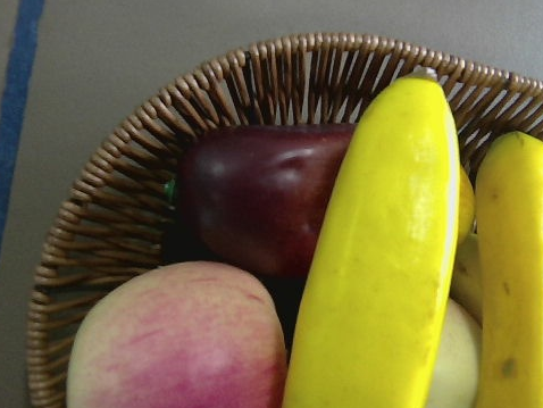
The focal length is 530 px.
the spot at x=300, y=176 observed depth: 18.2 centimetres
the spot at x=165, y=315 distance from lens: 16.2 centimetres
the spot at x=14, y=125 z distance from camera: 22.1 centimetres
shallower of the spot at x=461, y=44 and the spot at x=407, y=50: the spot at x=407, y=50
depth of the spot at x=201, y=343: 15.9 centimetres
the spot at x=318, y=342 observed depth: 14.9 centimetres
